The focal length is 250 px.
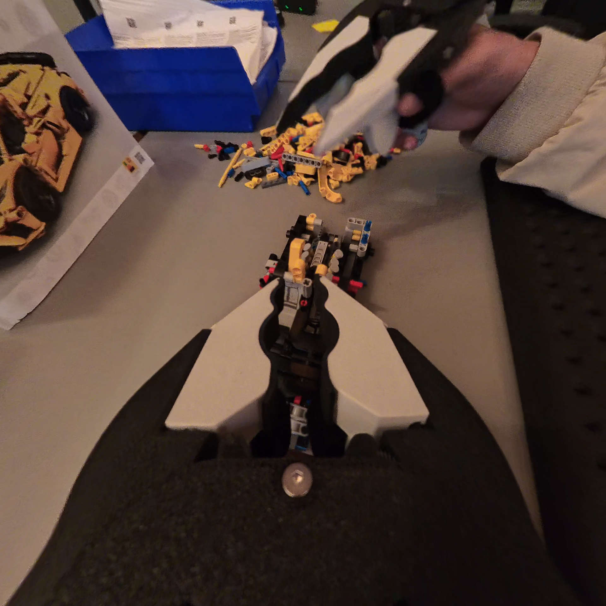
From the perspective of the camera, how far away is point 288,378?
16.2cm

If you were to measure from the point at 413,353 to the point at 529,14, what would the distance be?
113.8cm

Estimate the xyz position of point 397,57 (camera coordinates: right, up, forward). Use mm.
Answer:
(62, 161, 166)

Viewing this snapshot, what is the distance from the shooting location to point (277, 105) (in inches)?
17.29

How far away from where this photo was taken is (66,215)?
271 mm

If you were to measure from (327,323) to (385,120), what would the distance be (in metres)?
0.17

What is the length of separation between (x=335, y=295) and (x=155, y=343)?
0.616ft

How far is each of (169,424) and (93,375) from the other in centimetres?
21.1

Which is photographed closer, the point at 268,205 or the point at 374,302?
the point at 374,302

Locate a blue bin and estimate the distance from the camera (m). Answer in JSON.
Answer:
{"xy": [183, 92], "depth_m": 0.358}

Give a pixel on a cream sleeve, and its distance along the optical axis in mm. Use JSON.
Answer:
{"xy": [541, 115], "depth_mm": 221}

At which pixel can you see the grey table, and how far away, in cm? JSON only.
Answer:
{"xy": [163, 262], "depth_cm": 27.3}

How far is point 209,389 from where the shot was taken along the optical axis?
0.07m

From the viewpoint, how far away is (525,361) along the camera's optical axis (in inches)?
7.52

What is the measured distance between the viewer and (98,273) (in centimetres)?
27.1

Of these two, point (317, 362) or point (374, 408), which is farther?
point (317, 362)

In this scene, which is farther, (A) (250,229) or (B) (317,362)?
(A) (250,229)

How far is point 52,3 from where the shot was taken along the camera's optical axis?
6.964 ft

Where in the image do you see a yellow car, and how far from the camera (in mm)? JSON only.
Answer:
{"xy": [49, 164], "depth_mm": 254}

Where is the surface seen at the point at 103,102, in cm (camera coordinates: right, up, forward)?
(-23.8, 23.9, 30.3)

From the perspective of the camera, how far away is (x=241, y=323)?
3.84 inches
